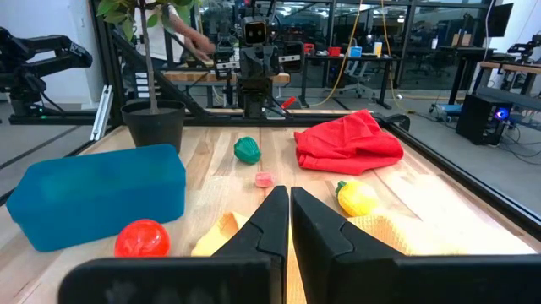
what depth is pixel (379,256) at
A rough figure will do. 6 cm
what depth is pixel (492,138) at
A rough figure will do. 287 cm
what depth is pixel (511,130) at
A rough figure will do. 309 cm
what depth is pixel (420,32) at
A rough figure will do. 460 cm
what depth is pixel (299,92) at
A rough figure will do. 453 cm
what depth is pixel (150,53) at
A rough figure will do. 49 cm
